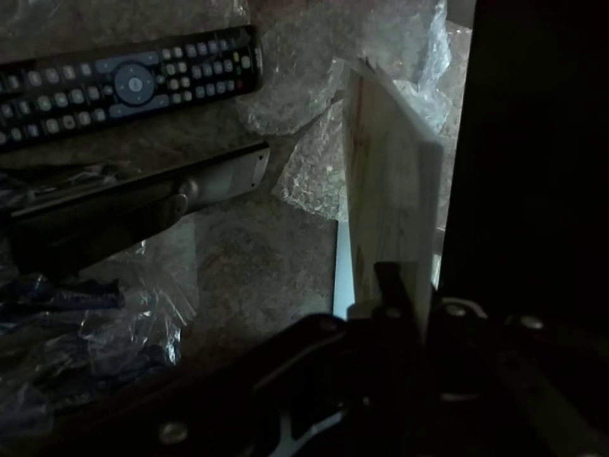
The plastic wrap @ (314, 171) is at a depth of 44.5 centimetres.
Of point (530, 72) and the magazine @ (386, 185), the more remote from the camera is point (530, 72).
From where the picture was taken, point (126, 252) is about 33.8 centimetres away.
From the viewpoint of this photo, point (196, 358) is 43.3 centimetres away.
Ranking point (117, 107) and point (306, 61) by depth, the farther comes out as point (306, 61).
